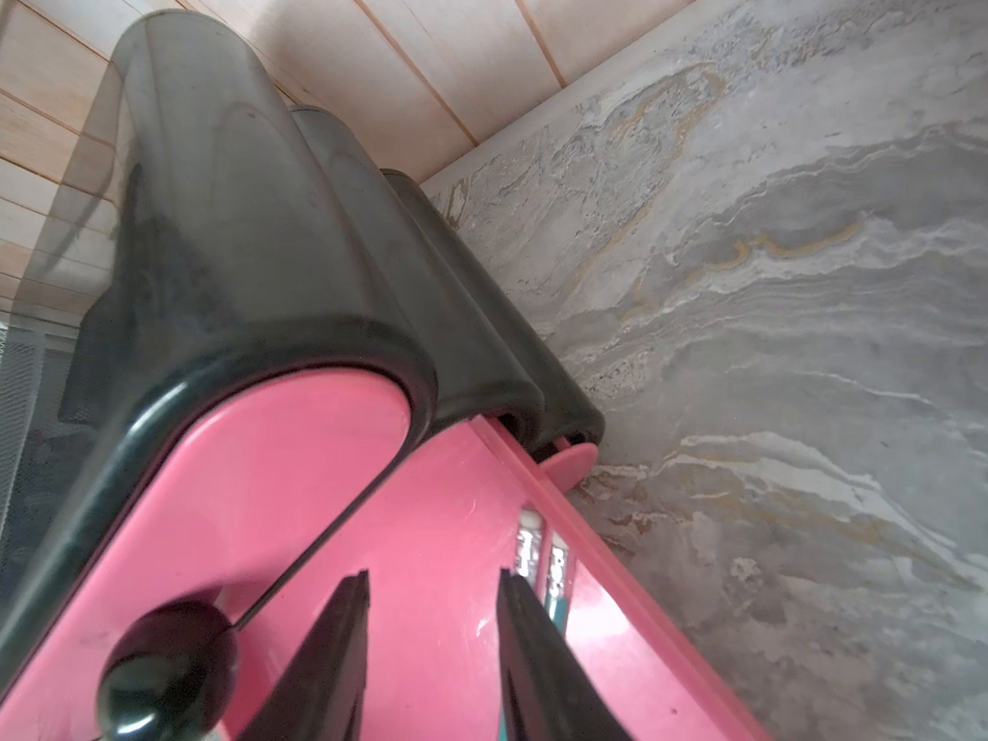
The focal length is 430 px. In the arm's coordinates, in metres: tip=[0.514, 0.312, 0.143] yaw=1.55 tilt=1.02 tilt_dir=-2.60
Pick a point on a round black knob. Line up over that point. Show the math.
Round black knob: at (170, 668)
Where the gripper would land: (439, 597)
Offset right in the picture ≈ -0.055 m
Offset up in the picture ≈ -0.016 m
Picture right, in the arm's axes = (cos(yaw), sin(yaw)) = (cos(1.55), sin(1.55)) = (0.021, 1.000)
Picture up, in the arm's axes = (-sin(yaw), cos(yaw)) = (-1.000, 0.021)
Move = offset right × picture right + offset up × picture up = -0.055 × (0.021, 1.000) + (-0.016) × (-1.000, 0.021) = (0.015, -0.055) m
Goal = tip + move = (0.514, 0.312) + (0.015, -0.055) = (0.529, 0.257) m
Length of the move = √(0.015² + (-0.055)²) = 0.057 m
Lined up before the move (within 0.02 m)? 0.057 ≥ 0.02, so no
